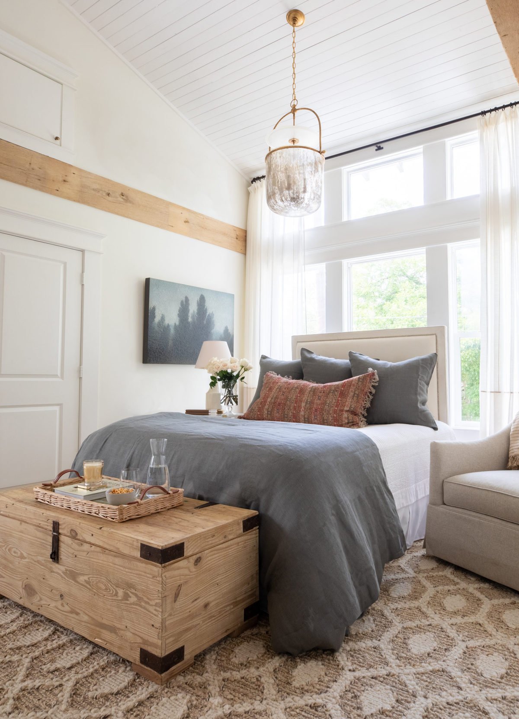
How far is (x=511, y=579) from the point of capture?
2.07 m

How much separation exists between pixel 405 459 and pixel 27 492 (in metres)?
1.74

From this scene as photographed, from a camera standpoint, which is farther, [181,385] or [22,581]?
[181,385]

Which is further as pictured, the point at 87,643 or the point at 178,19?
the point at 178,19

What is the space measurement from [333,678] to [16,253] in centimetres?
331

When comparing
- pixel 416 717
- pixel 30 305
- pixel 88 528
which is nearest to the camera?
pixel 416 717

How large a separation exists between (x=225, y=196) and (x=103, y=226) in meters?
1.65

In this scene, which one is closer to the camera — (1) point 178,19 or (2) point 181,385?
(1) point 178,19

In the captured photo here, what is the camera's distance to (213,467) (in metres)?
1.99

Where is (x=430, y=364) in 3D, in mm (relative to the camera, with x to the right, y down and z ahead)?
(1057, 28, 3133)

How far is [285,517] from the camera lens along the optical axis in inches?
68.2

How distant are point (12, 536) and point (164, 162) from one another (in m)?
3.72

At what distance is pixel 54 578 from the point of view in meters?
1.76

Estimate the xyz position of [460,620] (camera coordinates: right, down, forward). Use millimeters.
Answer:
(739, 954, 1854)

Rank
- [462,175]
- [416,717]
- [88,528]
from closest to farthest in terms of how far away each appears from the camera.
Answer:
1. [416,717]
2. [88,528]
3. [462,175]

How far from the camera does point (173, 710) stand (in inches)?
52.9

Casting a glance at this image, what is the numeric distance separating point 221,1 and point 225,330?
9.06 ft

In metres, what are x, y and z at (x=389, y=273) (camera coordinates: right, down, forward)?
(1.23, -0.81, 4.77)

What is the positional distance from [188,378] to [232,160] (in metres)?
2.39

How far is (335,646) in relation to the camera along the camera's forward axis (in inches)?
63.0

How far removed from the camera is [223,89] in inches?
177

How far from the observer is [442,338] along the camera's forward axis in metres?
3.44

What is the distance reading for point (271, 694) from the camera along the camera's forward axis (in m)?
1.42
